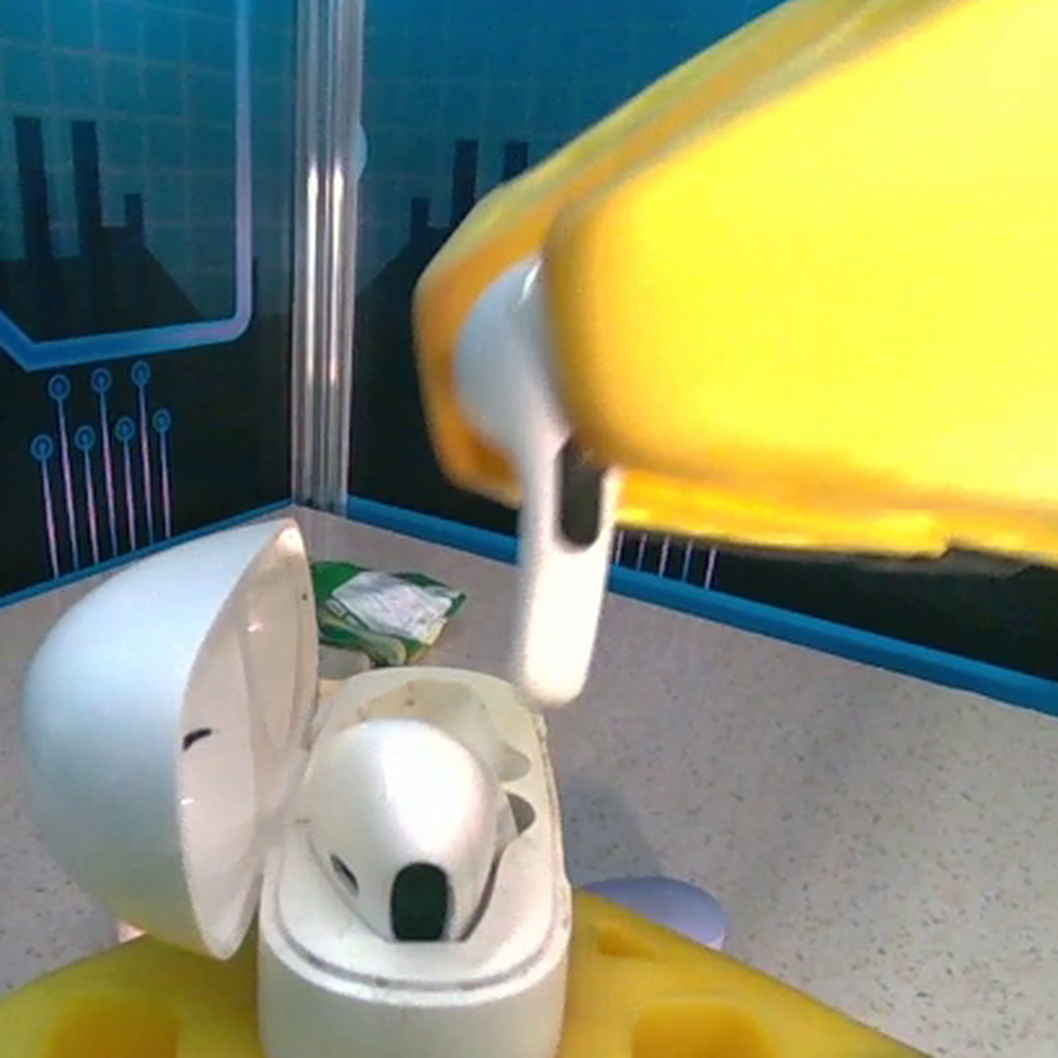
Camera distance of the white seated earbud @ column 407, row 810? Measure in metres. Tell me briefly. In camera coordinates, the white seated earbud @ column 407, row 810 has a depth of 0.060 metres.
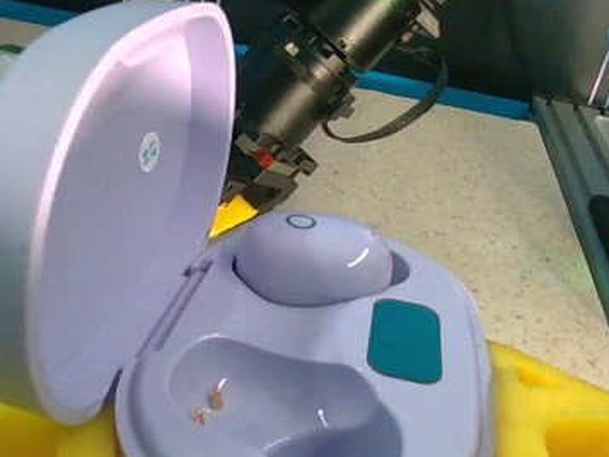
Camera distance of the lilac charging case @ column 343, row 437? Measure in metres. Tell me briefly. In camera coordinates, the lilac charging case @ column 343, row 437 has a depth of 0.068 metres.
